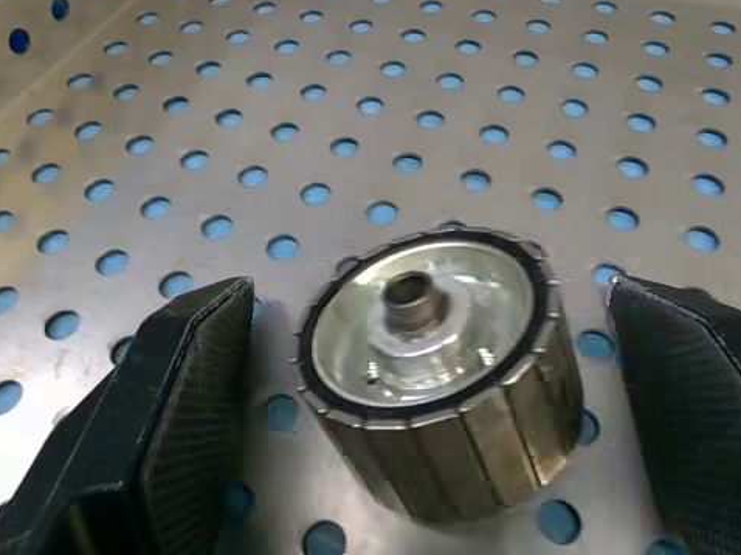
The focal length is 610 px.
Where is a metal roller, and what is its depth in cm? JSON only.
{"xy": [437, 368], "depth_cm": 7.6}
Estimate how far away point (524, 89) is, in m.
0.147
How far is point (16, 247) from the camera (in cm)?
12.6
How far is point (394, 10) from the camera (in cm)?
17.2
